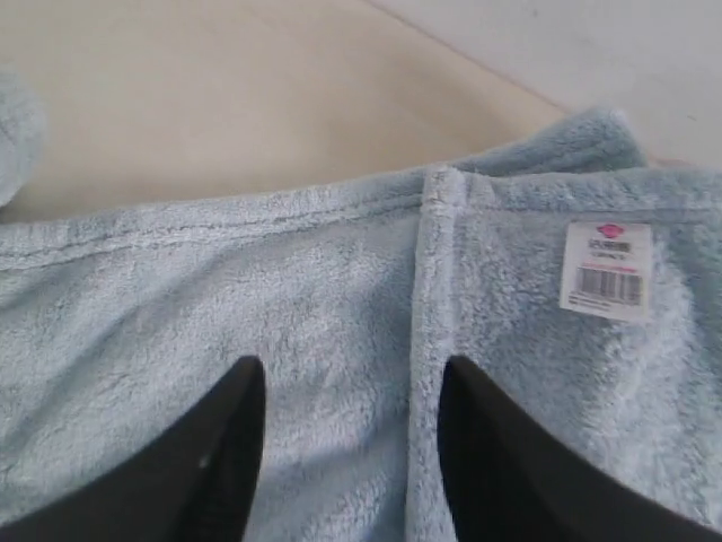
Measured point to point, the towel at (227,317) and pixel (164,209) are 6.2 cm apart.
The towel at (227,317) sits 23.5 cm from the camera.
Relative to pixel (614,140), pixel (38,34) is further back by 7.4 cm.
Depth-wise, of pixel (519,160) and pixel (448,125), the nearer is pixel (519,160).
